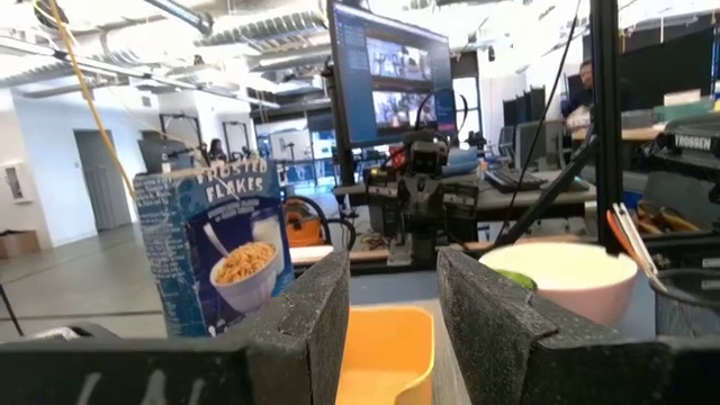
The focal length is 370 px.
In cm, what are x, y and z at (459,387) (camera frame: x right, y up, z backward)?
(10.4, -19.5, -38.9)

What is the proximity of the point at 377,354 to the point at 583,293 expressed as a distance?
9.28 inches

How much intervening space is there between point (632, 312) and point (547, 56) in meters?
5.52

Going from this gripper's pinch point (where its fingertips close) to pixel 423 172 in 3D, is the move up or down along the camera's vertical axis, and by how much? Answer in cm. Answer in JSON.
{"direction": "up", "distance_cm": 7.7}

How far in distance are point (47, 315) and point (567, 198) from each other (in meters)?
3.87

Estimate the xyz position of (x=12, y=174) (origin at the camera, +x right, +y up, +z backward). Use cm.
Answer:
(-491.5, 43.7, -505.9)

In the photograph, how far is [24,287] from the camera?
12.388 feet

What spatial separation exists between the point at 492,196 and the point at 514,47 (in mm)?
4874

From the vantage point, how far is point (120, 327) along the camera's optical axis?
8.575ft

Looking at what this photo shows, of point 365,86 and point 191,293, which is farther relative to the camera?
point 365,86

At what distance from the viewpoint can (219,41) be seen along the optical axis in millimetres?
4475

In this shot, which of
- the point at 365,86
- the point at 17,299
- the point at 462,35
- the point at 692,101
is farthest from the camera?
the point at 462,35

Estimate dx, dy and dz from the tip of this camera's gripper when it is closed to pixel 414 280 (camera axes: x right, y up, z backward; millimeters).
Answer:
(89, -125, -593)

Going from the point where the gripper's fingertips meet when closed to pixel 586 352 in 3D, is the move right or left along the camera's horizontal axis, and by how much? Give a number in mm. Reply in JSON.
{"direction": "right", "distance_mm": 20}

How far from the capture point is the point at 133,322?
8.840 ft

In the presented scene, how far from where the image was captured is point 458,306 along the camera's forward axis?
89 millimetres

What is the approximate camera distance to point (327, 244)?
3.83 metres

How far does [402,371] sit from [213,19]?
4.92m

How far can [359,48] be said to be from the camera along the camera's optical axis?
105.4cm

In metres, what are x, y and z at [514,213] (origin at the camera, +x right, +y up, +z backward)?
(0.429, -0.020, -1.026)

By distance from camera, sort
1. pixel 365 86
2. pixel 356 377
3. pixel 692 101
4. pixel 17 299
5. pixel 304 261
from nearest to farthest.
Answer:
pixel 356 377, pixel 304 261, pixel 365 86, pixel 692 101, pixel 17 299

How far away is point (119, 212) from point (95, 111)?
5819mm

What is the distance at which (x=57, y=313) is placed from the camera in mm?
2993

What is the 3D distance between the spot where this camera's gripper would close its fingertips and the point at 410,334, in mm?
331

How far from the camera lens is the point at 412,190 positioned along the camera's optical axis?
59.1 centimetres

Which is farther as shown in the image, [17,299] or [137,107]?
[137,107]
